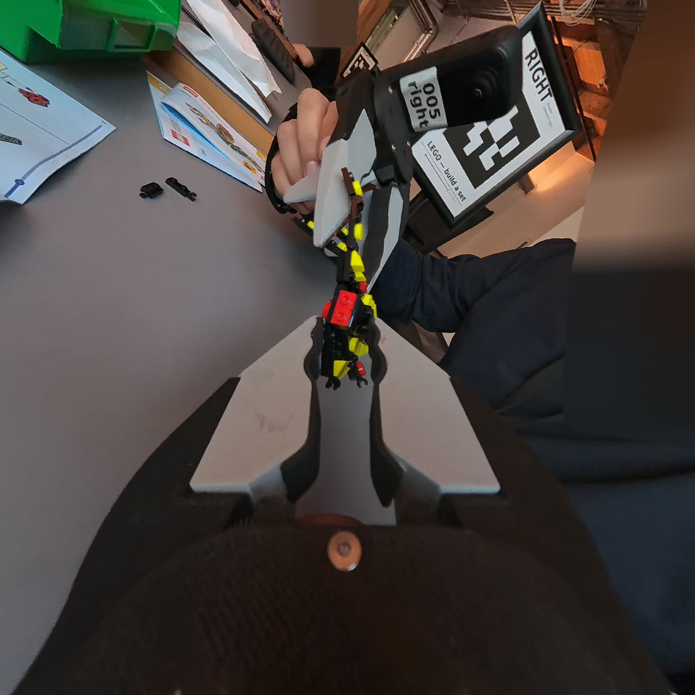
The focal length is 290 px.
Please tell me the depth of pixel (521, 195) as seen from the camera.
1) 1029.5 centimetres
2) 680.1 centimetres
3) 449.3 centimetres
3
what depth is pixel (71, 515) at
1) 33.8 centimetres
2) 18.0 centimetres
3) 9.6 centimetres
3
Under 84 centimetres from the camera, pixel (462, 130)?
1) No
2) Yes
2
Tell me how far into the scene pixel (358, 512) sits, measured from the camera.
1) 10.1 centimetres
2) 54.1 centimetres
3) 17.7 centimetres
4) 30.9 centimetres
3
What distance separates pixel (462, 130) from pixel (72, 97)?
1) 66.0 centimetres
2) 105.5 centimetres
1
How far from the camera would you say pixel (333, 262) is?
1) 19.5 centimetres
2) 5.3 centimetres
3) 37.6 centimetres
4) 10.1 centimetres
3
